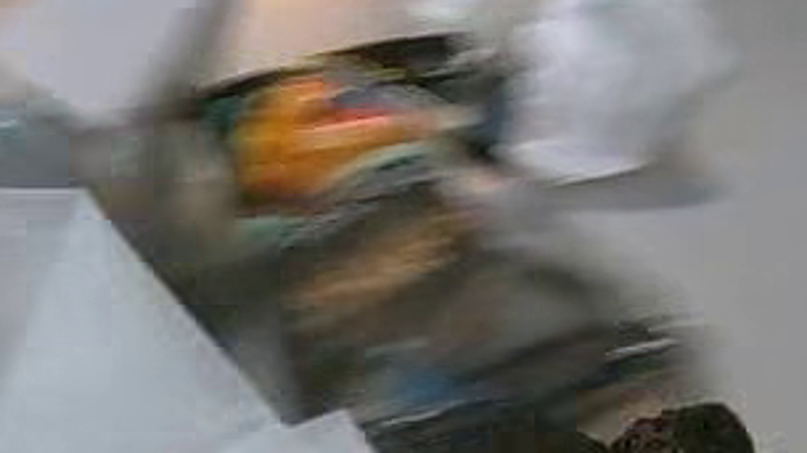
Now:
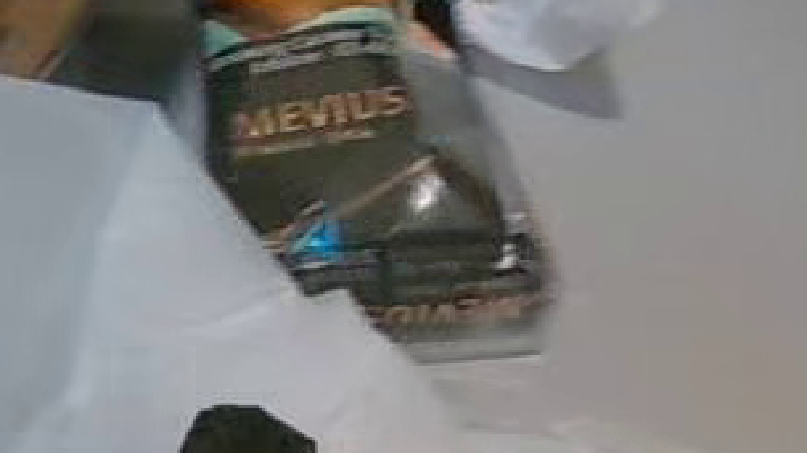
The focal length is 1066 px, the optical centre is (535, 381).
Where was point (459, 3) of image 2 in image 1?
[513, 143]
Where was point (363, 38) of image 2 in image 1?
[405, 175]
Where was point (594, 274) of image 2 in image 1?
[745, 353]
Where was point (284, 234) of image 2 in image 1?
[363, 393]
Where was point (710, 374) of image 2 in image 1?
out of view
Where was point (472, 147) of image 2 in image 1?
[554, 244]
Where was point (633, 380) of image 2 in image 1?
out of view
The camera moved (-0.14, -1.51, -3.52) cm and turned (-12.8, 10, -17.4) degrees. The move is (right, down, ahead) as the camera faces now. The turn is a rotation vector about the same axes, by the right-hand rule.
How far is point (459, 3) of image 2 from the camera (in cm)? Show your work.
In image 1: (513, 143)
Lens distortion: small
Without the rotation = (513, 143) rotated by (12.8, -10, 17.4) degrees = (435, -152)
Shift in y = -152 - 3 = -155 px
Pixels from centre = -152 - 381 = -533 px
Depth = (focal length × move down - pixels from centre × move ahead) / shift = (1066 × (-1.51) - (-533) × (-3.52)) / (-155) = (-1609.66 - 1876.16) / (-155) = -3485.82 / (-155) = 22.5 cm
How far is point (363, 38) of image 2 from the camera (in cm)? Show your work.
In image 1: (405, 175)
Lens distortion: small
Without the rotation = (405, 175) rotated by (12.8, -10, 17.4) degrees = (310, -160)
Shift in y = -160 - 38 = -198 px
Pixels from centre = -160 - 381 = -541 px
Depth = (focal length × move down - pixels from centre × move ahead) / shift = (1066 × (-1.51) - (-541) × (-3.52)) / (-198) = (-1609.66 - 1904.32) / (-198) = -3513.98 / (-198) = 17.7 cm
